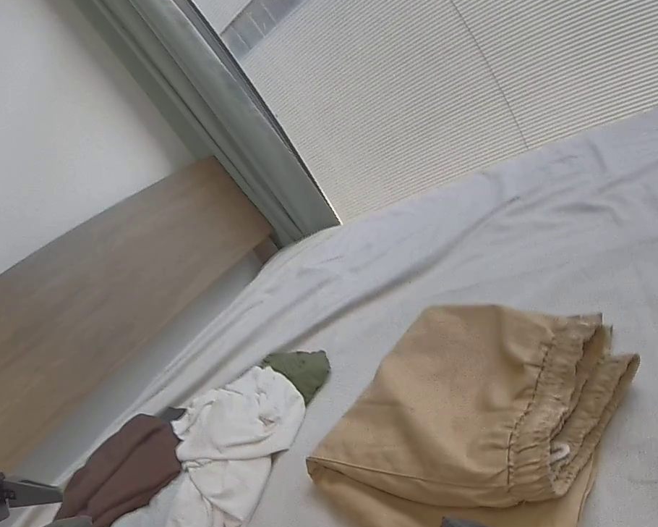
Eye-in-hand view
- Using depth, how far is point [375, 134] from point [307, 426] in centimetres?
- 109.7 cm
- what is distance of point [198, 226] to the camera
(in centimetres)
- 126.0 cm
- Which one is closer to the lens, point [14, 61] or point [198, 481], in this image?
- point [198, 481]
